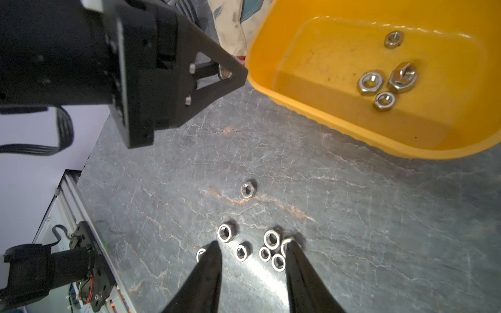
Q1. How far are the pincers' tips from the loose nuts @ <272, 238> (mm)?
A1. 150 millimetres

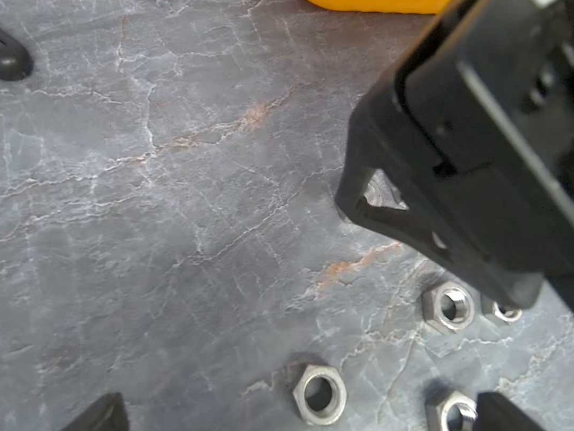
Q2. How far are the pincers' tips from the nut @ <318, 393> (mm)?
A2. 88 millimetres

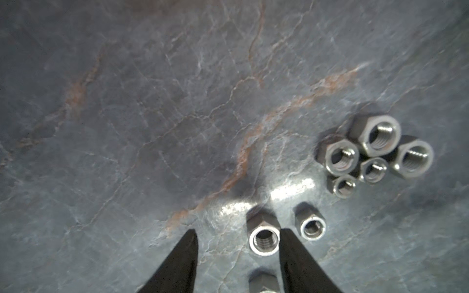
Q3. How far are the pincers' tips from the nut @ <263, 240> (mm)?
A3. 40 millimetres

